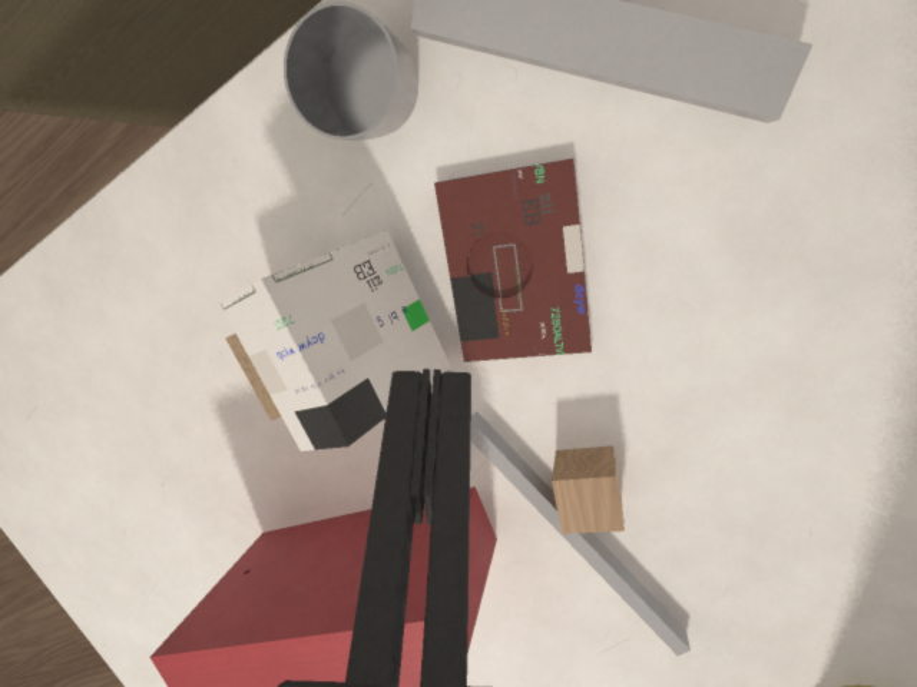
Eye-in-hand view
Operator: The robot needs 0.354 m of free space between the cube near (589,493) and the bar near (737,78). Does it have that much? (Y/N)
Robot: N
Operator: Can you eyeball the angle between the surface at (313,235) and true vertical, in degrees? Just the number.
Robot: 90
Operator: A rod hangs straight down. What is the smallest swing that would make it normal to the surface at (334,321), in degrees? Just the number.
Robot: 66
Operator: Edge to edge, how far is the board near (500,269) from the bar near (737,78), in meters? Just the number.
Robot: 0.041
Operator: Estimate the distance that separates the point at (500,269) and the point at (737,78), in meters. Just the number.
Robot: 0.156
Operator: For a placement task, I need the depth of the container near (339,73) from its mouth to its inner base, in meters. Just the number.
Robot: 0.041
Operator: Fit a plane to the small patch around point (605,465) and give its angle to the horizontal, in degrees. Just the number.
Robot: 90
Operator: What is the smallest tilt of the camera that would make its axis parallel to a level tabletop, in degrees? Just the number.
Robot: 67
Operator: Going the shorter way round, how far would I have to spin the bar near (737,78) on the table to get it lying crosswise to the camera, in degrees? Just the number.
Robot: 15
